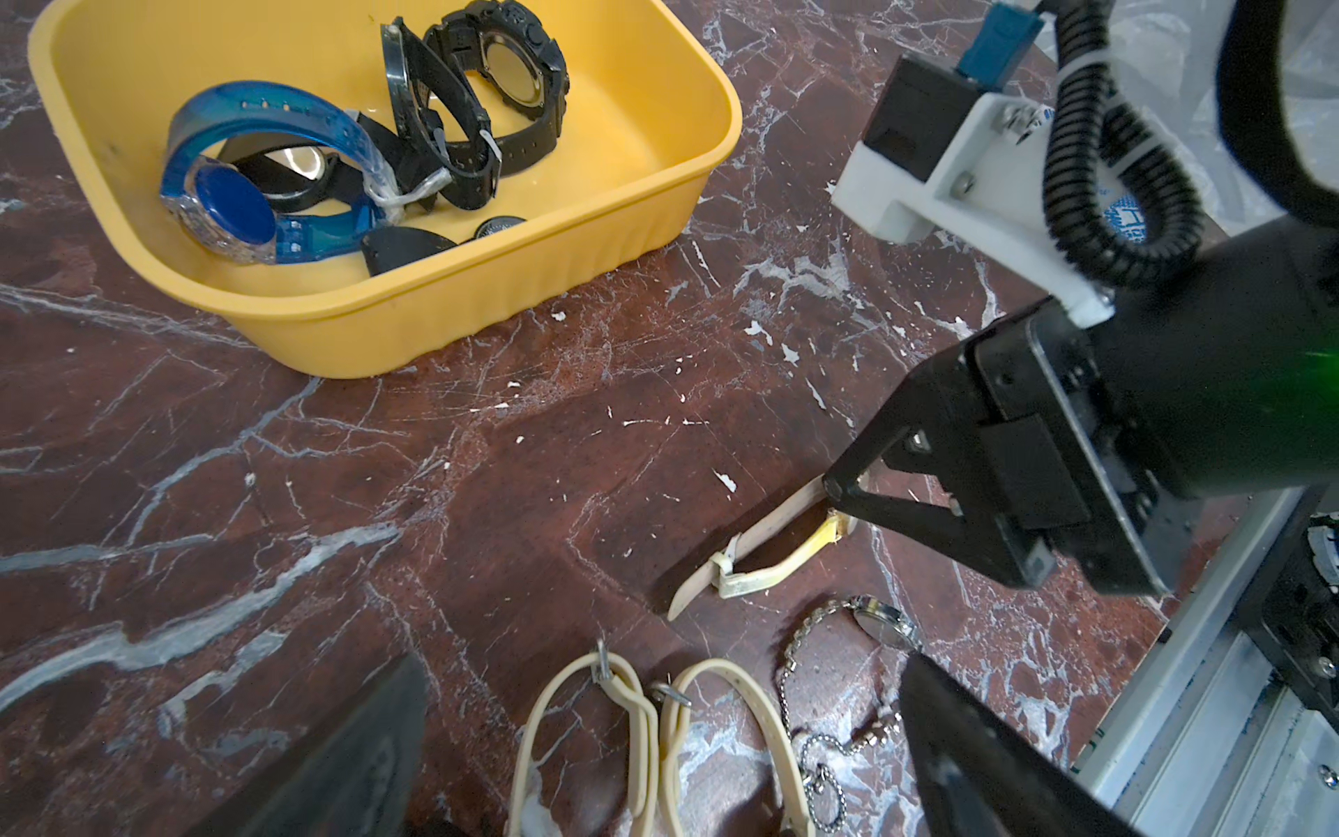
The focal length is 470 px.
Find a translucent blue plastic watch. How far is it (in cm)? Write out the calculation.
Pixel: (216, 201)
Edges: (269, 263), (295, 88)
Size in pixels = sqrt((295 - 269)^2 + (263 - 88)^2) = 177 px
Physical size: about 7.1 cm
Depth = focal length * physical size / size in pixels = 470 * 7.1 / 177 = 18.9 cm
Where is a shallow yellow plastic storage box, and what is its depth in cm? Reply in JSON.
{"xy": [123, 59], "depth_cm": 17.6}
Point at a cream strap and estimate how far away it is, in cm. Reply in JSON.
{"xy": [676, 716], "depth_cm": 16.7}
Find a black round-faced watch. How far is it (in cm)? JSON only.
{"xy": [490, 39], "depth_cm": 24.2}
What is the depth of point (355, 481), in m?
0.185
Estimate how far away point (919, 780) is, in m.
0.088
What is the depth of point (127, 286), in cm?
19.2
